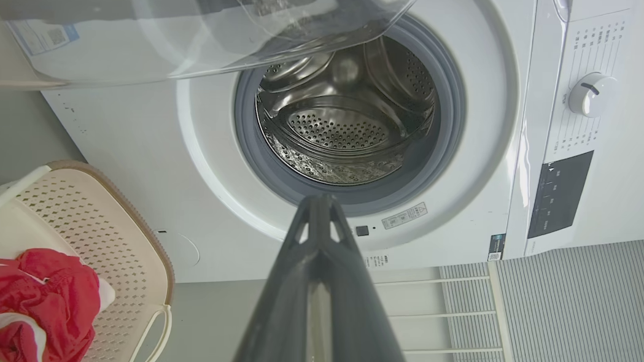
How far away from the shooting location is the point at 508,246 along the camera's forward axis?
532mm

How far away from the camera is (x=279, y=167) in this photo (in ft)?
1.754

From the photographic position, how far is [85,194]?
43.2 centimetres

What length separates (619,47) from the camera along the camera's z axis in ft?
1.208

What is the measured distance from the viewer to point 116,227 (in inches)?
18.78

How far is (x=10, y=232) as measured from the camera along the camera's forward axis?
409 millimetres

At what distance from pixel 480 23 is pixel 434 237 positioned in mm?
335

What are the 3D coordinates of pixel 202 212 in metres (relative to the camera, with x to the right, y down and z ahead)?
(-0.221, 0.059, 0.556)

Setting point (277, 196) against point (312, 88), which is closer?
point (277, 196)

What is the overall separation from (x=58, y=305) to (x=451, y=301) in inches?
78.49

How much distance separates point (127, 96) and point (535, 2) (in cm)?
56.0

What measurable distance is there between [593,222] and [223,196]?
26.50 inches

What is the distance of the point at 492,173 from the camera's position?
1.508ft

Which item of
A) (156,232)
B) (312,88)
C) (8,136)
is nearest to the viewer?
(8,136)

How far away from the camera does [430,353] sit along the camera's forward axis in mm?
1829

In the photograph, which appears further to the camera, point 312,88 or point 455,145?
point 312,88

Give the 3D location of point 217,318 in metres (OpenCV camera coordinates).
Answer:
(-0.301, 0.396, 0.860)

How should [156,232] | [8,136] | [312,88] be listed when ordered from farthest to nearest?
[312,88]
[156,232]
[8,136]

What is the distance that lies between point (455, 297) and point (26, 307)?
2.027 metres

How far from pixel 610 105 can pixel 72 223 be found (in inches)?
32.24

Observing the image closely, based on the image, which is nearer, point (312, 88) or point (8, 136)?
point (8, 136)

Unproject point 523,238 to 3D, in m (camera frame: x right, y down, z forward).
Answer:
(0.356, 0.103, 0.524)

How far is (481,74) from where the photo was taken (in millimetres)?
401
